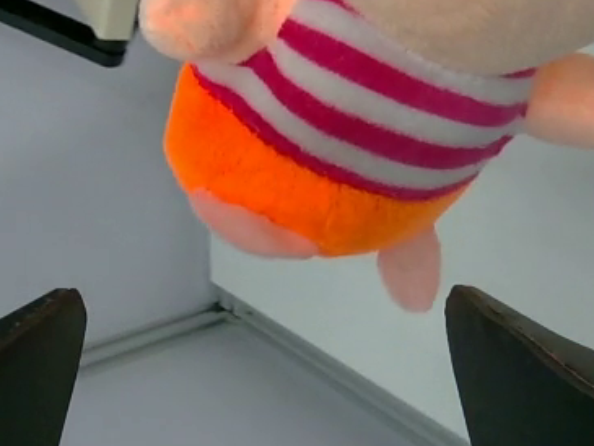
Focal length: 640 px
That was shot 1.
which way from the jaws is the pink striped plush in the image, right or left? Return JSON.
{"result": "right"}
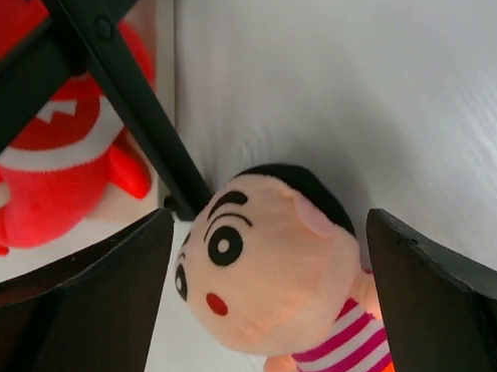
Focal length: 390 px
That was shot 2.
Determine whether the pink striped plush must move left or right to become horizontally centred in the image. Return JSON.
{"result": "left"}
